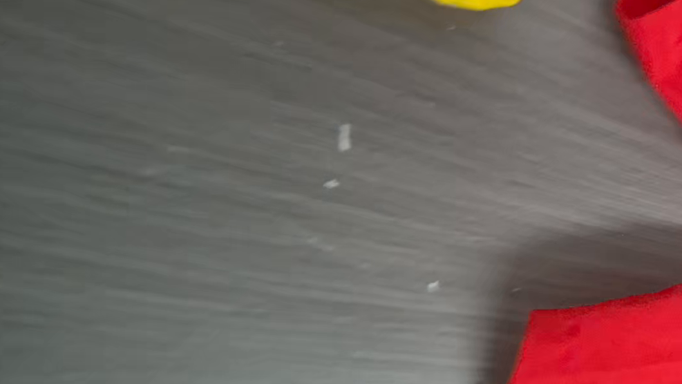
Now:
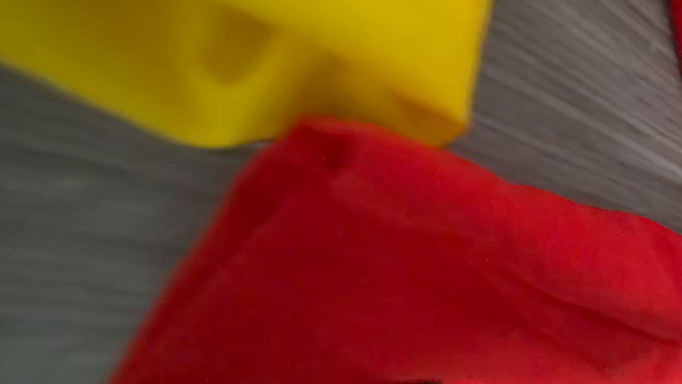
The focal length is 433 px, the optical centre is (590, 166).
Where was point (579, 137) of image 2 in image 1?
[576, 32]
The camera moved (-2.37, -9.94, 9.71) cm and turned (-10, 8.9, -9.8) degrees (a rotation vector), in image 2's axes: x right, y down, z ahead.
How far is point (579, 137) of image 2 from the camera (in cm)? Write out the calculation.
In image 1: (576, 32)
Lens distortion: small, but non-square pixels can throw off triangulation
Depth by eye ≈ 11.1 cm
